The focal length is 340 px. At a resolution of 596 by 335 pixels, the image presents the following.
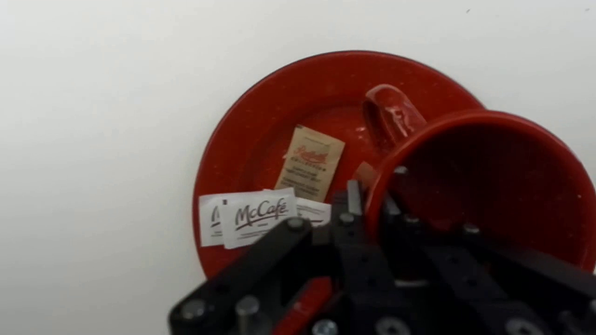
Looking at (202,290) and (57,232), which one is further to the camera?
(57,232)

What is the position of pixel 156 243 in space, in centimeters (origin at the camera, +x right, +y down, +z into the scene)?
(-12.6, 6.7, 30.4)

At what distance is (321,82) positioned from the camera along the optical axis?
0.27 meters

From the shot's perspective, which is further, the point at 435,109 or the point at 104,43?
the point at 104,43

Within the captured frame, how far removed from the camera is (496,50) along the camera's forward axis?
278 millimetres

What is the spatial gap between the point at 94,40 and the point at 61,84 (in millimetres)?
49

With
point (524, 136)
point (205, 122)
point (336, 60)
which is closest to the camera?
point (524, 136)

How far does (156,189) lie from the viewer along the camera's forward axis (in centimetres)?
30.1

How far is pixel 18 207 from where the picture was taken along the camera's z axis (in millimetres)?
310

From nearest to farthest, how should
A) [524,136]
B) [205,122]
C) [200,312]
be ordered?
[200,312], [524,136], [205,122]

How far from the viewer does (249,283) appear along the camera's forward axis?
9.2 centimetres

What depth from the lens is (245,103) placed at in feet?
0.88

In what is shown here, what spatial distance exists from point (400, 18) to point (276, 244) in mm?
244

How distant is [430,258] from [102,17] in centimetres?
32.4

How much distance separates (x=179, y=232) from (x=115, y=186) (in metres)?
0.07

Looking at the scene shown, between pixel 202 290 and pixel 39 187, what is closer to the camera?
pixel 202 290

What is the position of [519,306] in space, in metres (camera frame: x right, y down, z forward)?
(0.052, 0.032, 0.080)

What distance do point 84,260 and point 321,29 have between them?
0.29 meters

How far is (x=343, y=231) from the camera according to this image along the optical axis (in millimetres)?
120

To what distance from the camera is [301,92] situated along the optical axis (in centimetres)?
27.3

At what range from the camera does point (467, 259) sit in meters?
0.10

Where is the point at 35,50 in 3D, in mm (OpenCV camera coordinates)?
(-231, -104, 301)

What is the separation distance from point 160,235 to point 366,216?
0.23 metres
